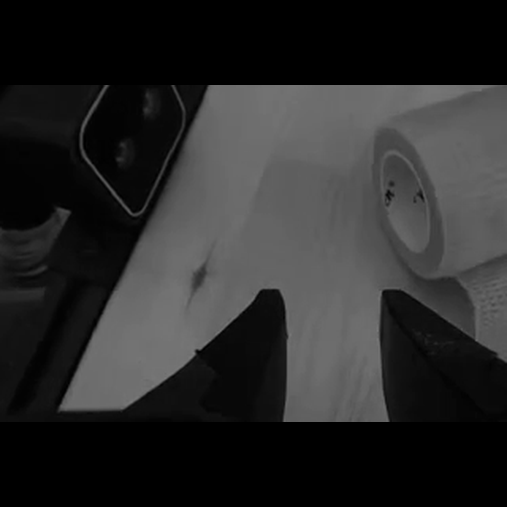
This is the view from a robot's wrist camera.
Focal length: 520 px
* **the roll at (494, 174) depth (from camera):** 12 centimetres.
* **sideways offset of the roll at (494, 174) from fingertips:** Right 4 centimetres.
